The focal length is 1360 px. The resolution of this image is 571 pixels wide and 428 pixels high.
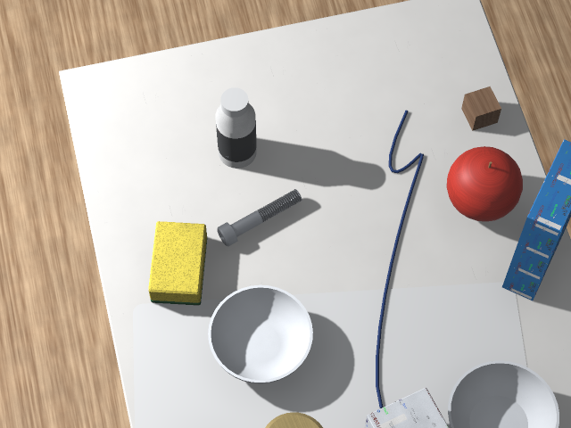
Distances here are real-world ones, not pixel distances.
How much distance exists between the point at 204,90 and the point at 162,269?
25.4 centimetres

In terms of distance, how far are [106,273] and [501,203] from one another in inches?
17.39

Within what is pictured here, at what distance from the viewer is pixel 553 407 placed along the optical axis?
4.602 feet

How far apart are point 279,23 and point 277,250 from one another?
1174 mm

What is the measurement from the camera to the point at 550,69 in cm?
257.6

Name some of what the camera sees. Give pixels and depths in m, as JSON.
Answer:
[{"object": "bowl", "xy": [260, 333], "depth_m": 1.470}, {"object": "bottle", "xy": [235, 129], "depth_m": 1.493}]

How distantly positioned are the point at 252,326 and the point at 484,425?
0.878ft

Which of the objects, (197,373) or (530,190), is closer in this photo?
(197,373)

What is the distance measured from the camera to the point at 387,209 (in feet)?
5.064

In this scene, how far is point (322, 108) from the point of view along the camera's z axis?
5.264ft

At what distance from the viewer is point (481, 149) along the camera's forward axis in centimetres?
150.0

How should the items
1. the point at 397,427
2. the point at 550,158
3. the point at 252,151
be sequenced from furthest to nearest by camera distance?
the point at 550,158 → the point at 252,151 → the point at 397,427

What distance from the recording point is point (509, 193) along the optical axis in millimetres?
1482

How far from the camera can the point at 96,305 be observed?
2.354 m

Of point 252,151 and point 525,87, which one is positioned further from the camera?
point 525,87

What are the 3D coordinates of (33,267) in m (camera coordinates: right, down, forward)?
(-0.442, 0.095, 2.386)

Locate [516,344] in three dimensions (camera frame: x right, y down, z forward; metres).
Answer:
(0.249, 0.141, 1.470)

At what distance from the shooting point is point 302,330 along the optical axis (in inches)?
57.40
